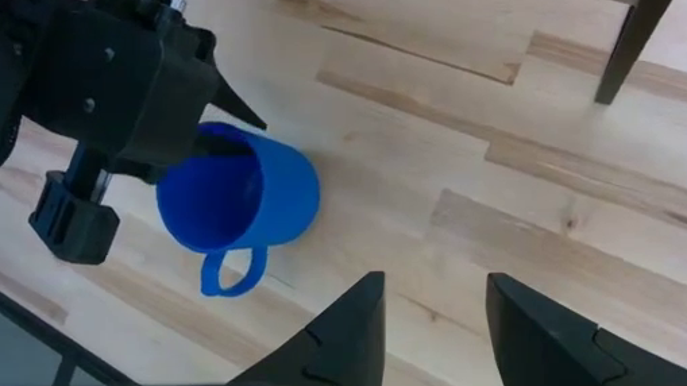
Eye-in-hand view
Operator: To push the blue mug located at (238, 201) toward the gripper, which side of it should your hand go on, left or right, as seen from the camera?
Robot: left
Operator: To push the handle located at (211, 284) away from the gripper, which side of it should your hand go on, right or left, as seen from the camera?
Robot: right
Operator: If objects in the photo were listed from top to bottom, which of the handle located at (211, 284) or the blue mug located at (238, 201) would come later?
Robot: the handle
